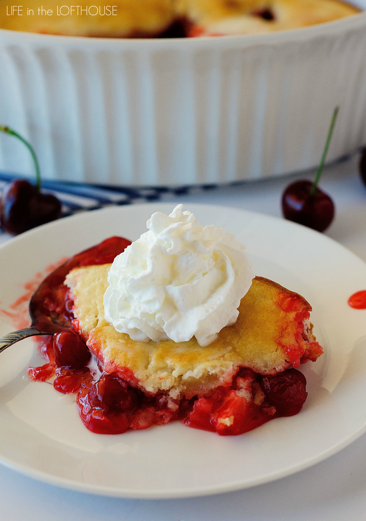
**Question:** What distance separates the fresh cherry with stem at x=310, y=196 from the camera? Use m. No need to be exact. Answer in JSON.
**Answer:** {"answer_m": 0.50}

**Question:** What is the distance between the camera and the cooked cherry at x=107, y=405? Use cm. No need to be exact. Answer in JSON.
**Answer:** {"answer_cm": 34}

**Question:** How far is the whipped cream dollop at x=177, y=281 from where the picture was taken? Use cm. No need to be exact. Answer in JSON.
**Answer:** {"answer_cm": 36}

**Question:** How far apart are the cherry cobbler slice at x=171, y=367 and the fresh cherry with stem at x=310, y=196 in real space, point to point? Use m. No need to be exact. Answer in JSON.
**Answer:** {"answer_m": 0.19}

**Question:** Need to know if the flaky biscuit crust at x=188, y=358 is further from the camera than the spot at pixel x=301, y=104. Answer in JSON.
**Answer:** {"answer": false}

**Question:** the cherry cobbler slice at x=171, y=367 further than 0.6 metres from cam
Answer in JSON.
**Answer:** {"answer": false}

